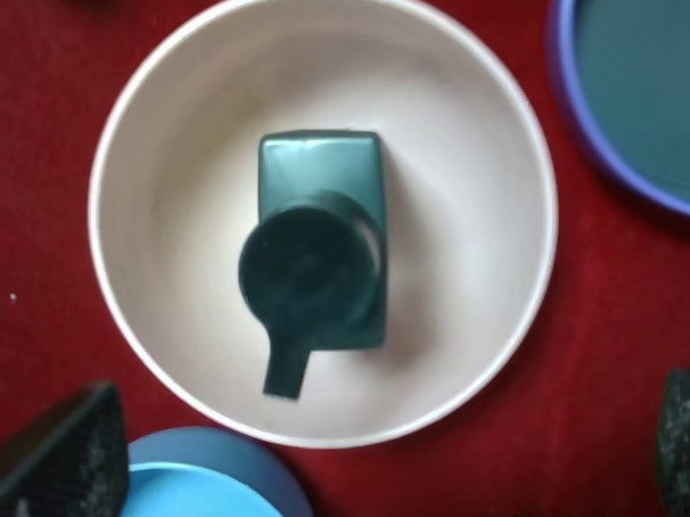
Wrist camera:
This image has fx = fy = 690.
**how much up/down does the arm need to go, in the gripper's own frame, to face the pink bowl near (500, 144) straight on
I need it in centimeters.**
up 1.4

**how far do I still have to push forward to be even with the pink bowl
I need it in centimeters.**
13.5

**Where does the pink bowl sit laterally compared with the fingertips in centimeters?**
right 4.8

